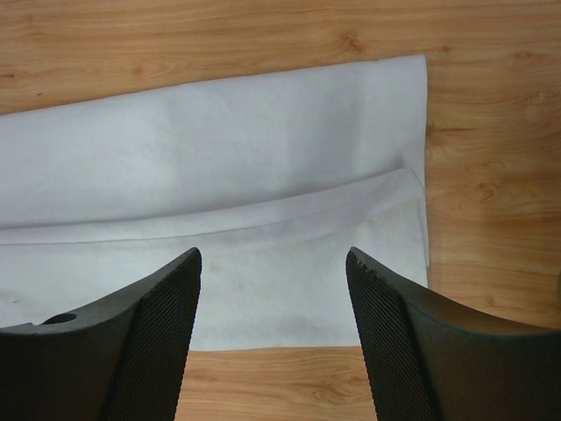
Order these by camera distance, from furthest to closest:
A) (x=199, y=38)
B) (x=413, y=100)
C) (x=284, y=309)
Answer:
(x=284, y=309), (x=199, y=38), (x=413, y=100)

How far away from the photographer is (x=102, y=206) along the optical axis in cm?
25.8

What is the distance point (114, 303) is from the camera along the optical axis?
0.274ft

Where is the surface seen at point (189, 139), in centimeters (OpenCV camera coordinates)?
(-6.1, -4.9, 24.0)

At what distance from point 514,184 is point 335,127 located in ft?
0.398

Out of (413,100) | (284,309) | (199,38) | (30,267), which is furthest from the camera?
(30,267)

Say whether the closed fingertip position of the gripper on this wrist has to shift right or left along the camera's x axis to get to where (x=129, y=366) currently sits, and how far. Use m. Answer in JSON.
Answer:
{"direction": "left", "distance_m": 0.032}

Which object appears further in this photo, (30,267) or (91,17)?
(30,267)

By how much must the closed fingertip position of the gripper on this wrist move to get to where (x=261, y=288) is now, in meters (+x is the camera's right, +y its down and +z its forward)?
(-0.010, 0.039, 0.103)

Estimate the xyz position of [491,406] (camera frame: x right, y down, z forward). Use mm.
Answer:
(35, 32, 55)

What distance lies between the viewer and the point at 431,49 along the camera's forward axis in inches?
8.24

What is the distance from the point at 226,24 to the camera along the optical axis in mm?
224

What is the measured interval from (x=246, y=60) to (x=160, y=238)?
143mm

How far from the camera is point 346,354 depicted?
0.835 ft

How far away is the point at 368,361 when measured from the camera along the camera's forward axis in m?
0.115

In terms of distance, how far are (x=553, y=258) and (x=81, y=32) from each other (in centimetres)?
35.9

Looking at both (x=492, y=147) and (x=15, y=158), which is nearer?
(x=492, y=147)

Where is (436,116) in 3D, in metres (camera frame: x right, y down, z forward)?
(0.103, -0.060, 0.217)

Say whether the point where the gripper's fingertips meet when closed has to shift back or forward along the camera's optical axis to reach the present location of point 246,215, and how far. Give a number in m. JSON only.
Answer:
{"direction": "forward", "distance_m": 0.090}

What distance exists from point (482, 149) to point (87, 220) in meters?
0.288

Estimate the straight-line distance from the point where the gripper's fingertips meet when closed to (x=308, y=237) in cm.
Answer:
9.2

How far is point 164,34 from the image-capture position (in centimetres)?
23.1

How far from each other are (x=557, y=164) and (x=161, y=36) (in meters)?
0.272

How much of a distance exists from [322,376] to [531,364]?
24.0 centimetres

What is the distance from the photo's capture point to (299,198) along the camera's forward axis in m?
0.233

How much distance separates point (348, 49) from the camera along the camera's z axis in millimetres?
217

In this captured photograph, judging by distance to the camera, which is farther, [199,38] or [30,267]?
[30,267]
